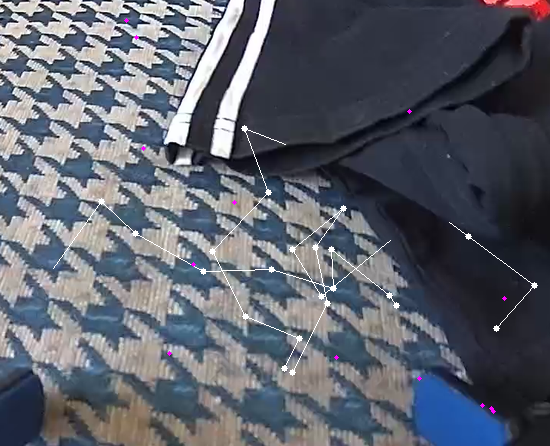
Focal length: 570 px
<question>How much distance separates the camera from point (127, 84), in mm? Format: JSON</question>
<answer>{"estimate_mm": 246}</answer>
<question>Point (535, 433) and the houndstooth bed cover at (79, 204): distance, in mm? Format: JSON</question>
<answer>{"estimate_mm": 165}</answer>
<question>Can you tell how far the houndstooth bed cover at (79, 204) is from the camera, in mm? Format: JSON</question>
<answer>{"estimate_mm": 196}</answer>
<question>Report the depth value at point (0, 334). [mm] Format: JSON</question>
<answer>{"estimate_mm": 158}</answer>
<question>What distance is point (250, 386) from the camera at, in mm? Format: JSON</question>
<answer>{"estimate_mm": 157}</answer>
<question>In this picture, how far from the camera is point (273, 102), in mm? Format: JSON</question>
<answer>{"estimate_mm": 229}</answer>
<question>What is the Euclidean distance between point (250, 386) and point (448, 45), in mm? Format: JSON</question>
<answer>{"estimate_mm": 130}</answer>
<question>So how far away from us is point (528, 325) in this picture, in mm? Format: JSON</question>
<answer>{"estimate_mm": 167}</answer>
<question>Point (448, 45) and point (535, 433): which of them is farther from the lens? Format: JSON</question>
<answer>{"estimate": "point (448, 45)"}</answer>
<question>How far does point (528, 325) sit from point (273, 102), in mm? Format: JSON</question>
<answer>{"estimate_mm": 130}</answer>
